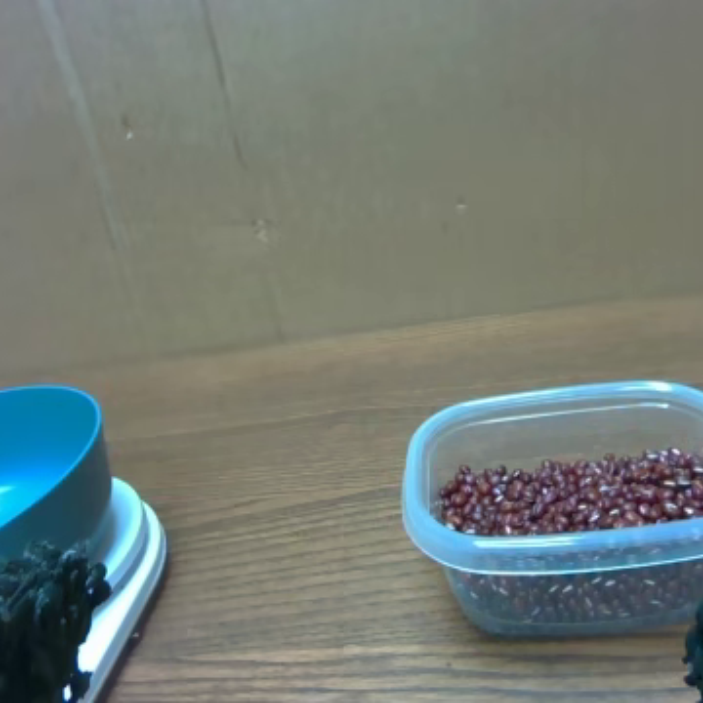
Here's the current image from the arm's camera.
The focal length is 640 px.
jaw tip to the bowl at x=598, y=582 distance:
7.6 in
